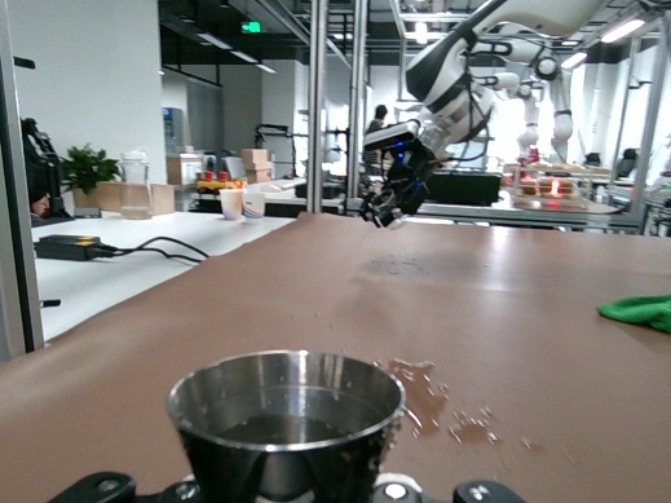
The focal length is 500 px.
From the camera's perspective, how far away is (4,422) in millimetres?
364

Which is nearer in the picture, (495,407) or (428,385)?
(495,407)

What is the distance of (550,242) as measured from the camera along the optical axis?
125.2 cm

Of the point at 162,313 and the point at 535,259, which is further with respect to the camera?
the point at 535,259

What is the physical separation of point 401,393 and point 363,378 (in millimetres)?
20

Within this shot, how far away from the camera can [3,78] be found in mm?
414

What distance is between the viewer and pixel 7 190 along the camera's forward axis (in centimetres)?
42.5

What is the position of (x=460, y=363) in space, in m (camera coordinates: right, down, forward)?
(0.128, 0.115, 0.502)

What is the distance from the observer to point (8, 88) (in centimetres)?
41.9

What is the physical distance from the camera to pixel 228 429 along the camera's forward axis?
0.407 ft

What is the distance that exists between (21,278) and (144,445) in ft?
0.680

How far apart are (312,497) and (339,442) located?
1.1 cm

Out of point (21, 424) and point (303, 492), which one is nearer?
point (303, 492)

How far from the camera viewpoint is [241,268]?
0.881 m

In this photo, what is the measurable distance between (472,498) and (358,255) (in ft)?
3.001

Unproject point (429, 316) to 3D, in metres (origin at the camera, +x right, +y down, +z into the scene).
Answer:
(0.124, 0.085, 0.652)

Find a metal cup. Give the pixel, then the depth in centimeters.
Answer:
(288, 450), 8.7 centimeters

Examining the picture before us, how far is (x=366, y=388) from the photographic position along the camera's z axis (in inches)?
5.10
